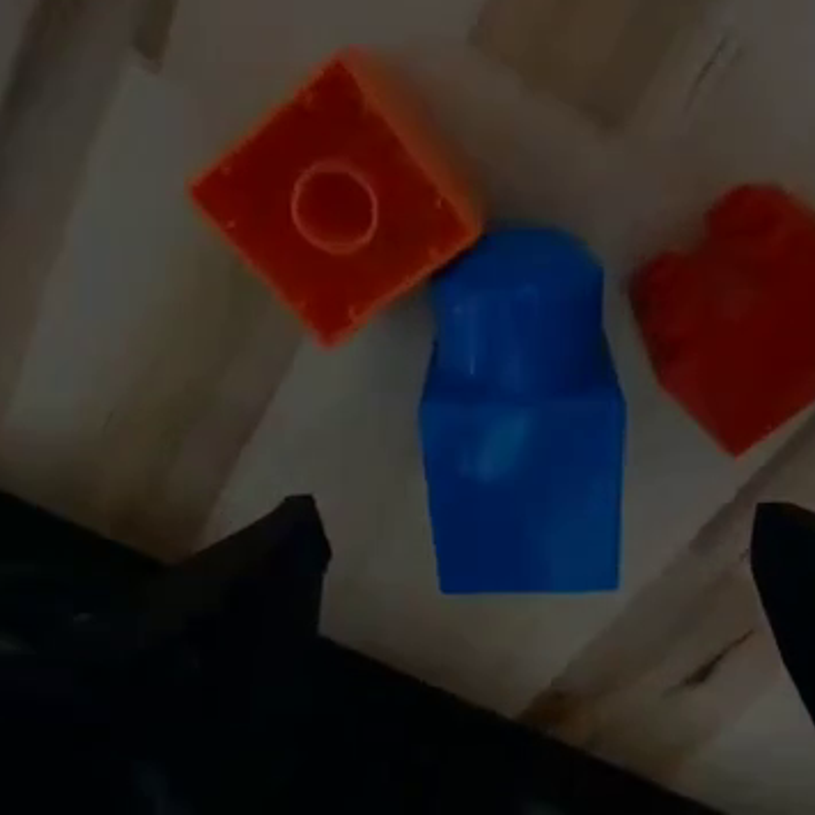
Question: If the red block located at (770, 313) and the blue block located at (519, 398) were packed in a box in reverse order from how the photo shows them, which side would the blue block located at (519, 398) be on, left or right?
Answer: right

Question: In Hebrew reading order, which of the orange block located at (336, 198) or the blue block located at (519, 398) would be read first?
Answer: the blue block

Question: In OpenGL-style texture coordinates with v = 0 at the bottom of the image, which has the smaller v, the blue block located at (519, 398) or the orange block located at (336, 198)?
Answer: the blue block

